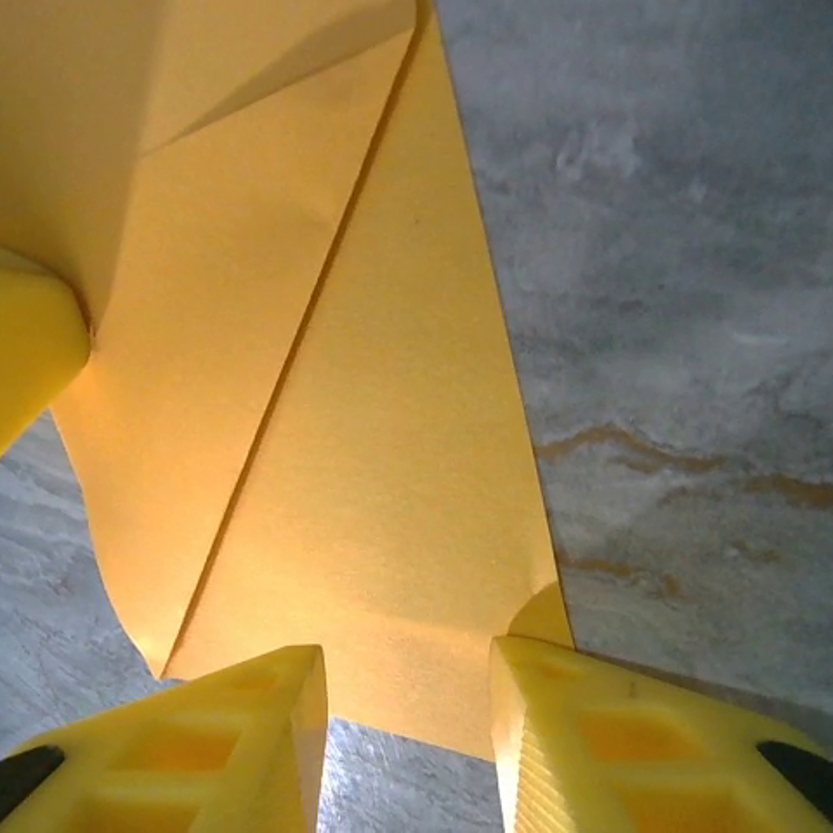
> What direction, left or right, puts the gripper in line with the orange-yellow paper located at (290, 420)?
For the orange-yellow paper located at (290, 420), it's left.
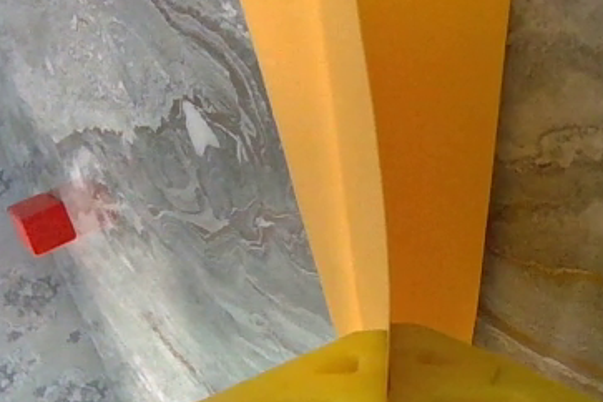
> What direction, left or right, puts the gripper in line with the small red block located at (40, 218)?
For the small red block located at (40, 218), it's left.
